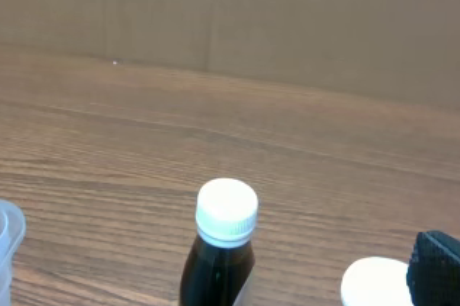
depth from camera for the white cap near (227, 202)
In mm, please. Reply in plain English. In camera coordinates, the white cap near (227, 202) has a depth of 176 mm.
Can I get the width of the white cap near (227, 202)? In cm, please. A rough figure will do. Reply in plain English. Side to side, the width of the white cap near (227, 202) is about 2 cm.
